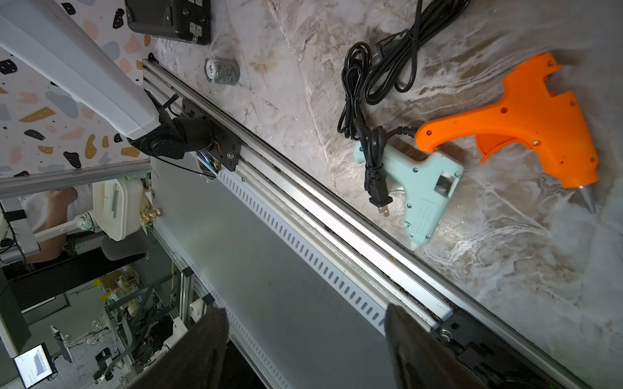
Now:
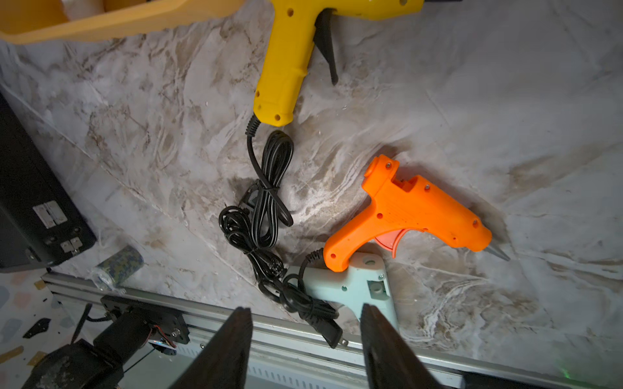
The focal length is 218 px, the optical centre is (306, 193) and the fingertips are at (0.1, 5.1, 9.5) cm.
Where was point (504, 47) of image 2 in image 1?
out of view
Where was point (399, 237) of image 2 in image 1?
[499, 147]
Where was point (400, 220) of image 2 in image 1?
[521, 122]
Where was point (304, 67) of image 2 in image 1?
out of view
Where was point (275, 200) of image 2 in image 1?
[411, 56]
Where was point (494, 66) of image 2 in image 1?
out of view
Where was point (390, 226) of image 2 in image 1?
[505, 125]
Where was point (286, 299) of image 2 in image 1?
[371, 140]
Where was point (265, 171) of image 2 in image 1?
[423, 20]
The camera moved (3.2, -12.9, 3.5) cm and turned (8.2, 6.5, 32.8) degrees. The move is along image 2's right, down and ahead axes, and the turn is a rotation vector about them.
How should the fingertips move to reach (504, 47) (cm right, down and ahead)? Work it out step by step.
Same point in image 1: out of view, so can't triangulate
Depth ≈ 13.6 cm
Right of the camera ≈ 12.3 cm
Down from the camera ≈ -8.5 cm
From the fingertips = (right, down, depth) − fingertips = (12.3, -8.5, 13.6) − (0.1, 5.1, 9.5) = (12.2, -13.6, 4.1) cm
Between the fingers? no
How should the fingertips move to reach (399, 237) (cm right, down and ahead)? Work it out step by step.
Same point in image 1: (499, 147)
Lens distortion: small
Without the rotation = (499, 147) rotated by (-8.2, -6.5, -32.8) degrees = (413, 101)
Disparity in y = 101 − 237 = -136 px
Pixels from centre = 101 − 193 = -92 px
Depth = (focal length × move down − pixels from centre × move ahead) / disparity = (218 × (-12.9) − (-92) × 3.5) / (-136) = (-2812.2 − (-322)) / (-136) = -2490.2 / (-136) = 18.3 cm
Right of the camera ≈ 7.8 cm
Down from the camera ≈ 3.5 cm
From the fingertips = (right, down, depth) − fingertips = (7.8, 3.5, 18.3) − (0.1, 5.1, 9.5) = (7.7, -1.6, 8.8) cm
Between the fingers? no
